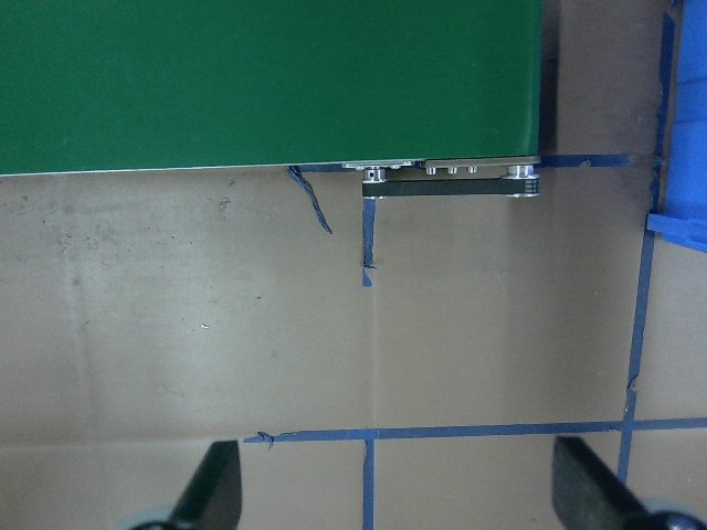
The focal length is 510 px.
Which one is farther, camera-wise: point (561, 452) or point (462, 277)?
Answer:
point (462, 277)
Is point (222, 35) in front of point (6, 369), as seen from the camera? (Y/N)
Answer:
Y
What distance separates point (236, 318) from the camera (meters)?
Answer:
0.443 meters
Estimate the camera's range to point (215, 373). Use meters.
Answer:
0.453 meters
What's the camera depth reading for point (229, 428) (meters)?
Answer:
0.464 meters
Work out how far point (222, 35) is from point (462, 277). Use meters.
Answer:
0.263 meters
